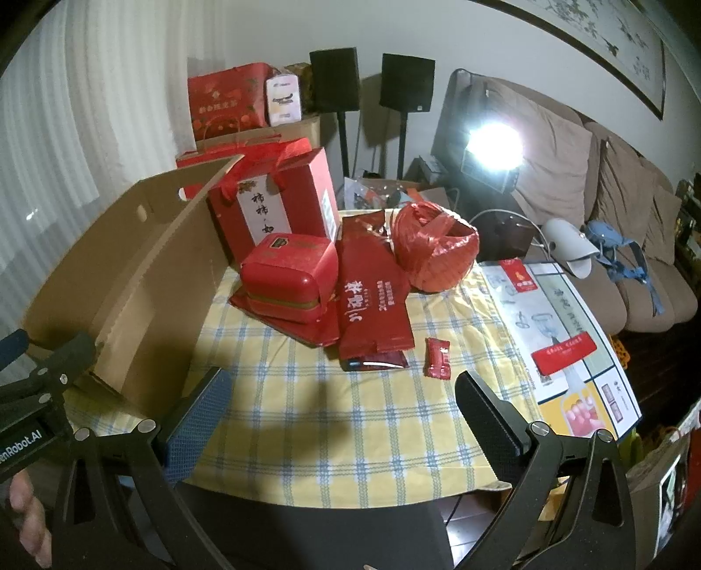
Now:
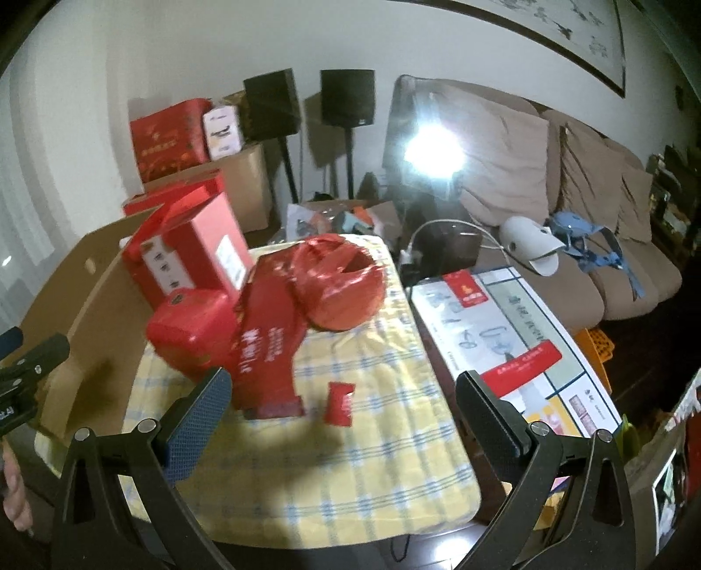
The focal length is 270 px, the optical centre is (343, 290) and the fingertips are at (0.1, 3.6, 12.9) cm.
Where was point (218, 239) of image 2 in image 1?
[322, 190]
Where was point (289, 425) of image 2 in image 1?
[390, 376]
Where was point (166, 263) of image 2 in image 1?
[265, 205]
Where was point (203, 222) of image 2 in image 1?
[314, 169]
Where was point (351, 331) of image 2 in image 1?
[440, 294]
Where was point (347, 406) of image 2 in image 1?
[445, 360]
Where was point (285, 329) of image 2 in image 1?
[393, 283]
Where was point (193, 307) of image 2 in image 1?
[301, 251]
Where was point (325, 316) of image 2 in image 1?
[426, 276]
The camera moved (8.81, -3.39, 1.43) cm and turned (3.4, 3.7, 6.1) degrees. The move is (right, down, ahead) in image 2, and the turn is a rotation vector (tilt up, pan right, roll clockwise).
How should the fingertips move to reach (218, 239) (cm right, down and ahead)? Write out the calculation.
In image 1: (322, 190)
Lens distortion: too large to triangulate
Depth ≈ 27.8 cm
Right of the camera ≈ -14.2 cm
Down from the camera ≈ -5.8 cm
Offset = (right, down, depth) − fingertips = (-14.2, -5.8, 27.8) − (0.1, 3.6, 12.9) = (-14.3, -9.4, 14.9) cm
If I closed now, would that point be between the fingertips? no
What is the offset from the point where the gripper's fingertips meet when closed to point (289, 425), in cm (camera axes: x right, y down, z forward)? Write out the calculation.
In image 1: (390, 376)
Lens distortion: too large to triangulate
Depth ≈ 22.5 cm
Right of the camera ≈ -5.0 cm
Down from the camera ≈ 12.4 cm
Offset = (right, down, depth) − fingertips = (-5.0, 12.4, 22.5) − (0.1, 3.6, 12.9) = (-5.1, 8.8, 9.6) cm
If I closed now, would that point be between the fingertips? no
